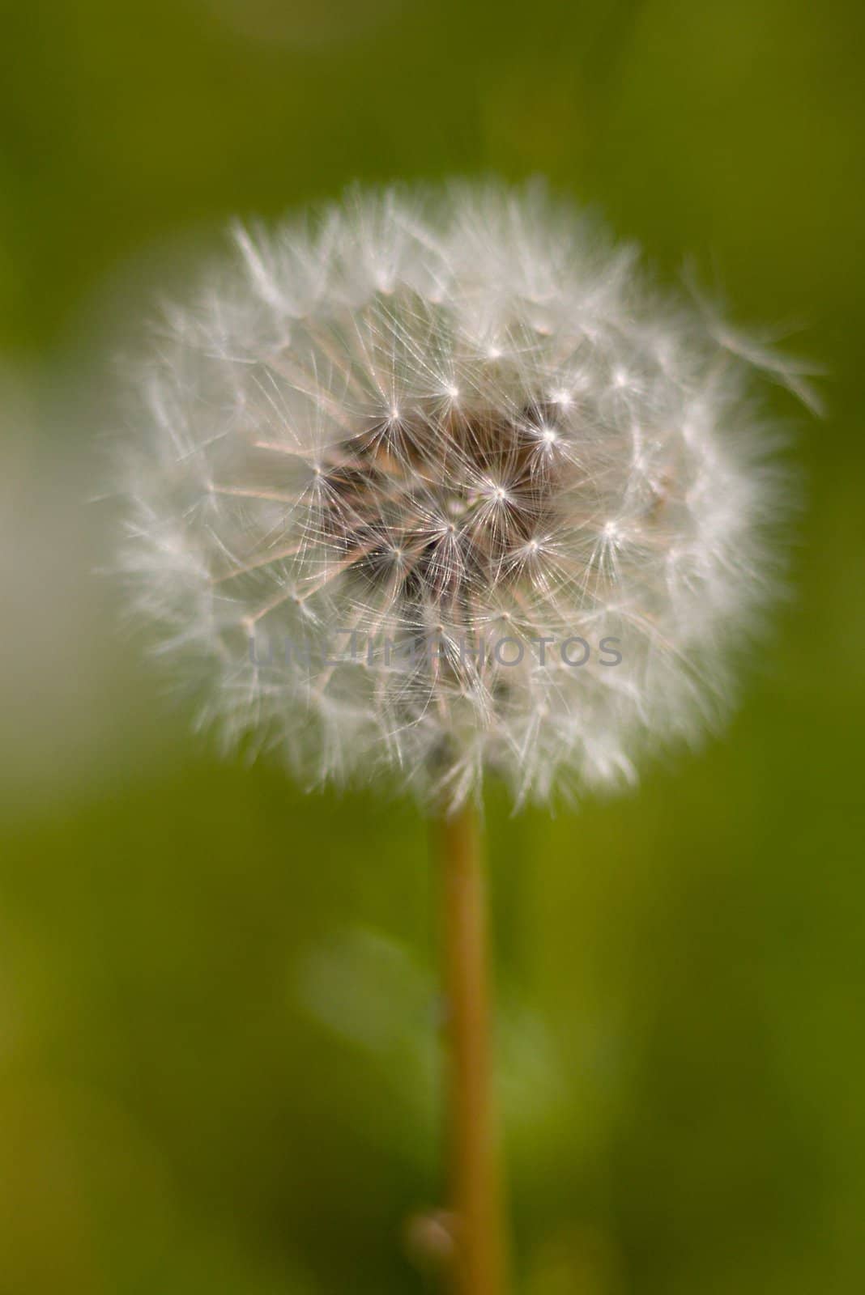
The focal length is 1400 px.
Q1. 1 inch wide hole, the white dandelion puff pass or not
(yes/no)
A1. no

